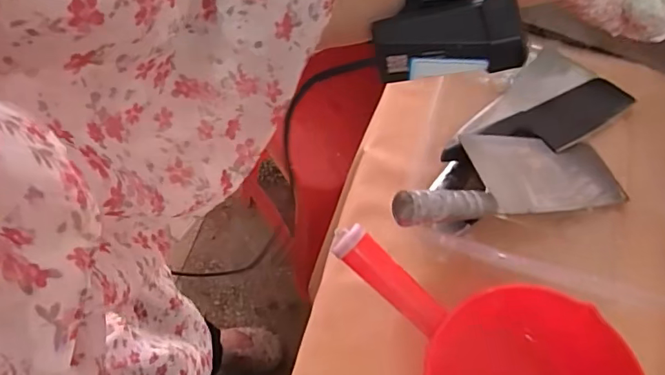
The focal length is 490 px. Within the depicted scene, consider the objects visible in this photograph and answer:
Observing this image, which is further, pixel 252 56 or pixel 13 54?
pixel 252 56

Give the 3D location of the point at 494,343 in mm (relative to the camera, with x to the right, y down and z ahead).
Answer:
(157, 151, 478)

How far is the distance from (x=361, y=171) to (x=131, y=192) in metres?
0.41

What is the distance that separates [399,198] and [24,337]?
1.021ft

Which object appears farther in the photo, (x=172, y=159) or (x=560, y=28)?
(x=560, y=28)

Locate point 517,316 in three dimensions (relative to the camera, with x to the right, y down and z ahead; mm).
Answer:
(179, 125, 477)

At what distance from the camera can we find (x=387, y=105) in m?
0.62

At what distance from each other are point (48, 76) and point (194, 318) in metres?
0.28

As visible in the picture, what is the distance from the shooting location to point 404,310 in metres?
0.42

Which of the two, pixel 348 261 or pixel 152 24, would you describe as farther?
pixel 348 261

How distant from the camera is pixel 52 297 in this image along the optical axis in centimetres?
15.9

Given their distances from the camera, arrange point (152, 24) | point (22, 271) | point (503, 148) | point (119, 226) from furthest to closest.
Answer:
1. point (503, 148)
2. point (119, 226)
3. point (152, 24)
4. point (22, 271)

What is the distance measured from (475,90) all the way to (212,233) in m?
0.83

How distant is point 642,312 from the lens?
1.690ft

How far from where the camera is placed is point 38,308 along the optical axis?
15.6cm

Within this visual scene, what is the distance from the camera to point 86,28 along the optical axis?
0.574ft

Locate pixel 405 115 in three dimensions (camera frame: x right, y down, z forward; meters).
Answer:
(0.090, -0.089, 0.608)

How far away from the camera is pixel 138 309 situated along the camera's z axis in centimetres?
37.3

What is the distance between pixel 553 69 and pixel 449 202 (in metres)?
0.34

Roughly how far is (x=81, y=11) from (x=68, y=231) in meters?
0.08

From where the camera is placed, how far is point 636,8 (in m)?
0.28

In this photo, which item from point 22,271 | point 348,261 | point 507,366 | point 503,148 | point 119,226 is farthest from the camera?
point 503,148

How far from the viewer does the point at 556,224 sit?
56.9 centimetres
